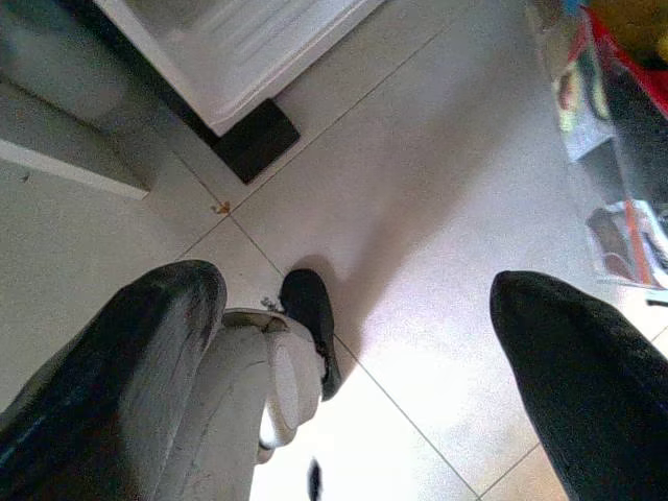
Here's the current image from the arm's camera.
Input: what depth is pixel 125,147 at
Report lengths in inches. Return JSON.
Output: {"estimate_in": 24.7}
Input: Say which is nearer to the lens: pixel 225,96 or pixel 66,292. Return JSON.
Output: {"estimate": "pixel 225,96"}
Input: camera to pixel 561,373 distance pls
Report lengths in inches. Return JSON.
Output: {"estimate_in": 3.0}
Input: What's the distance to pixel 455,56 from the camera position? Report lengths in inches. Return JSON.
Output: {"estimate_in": 24.5}
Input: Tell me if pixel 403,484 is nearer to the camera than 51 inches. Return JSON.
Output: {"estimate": true}
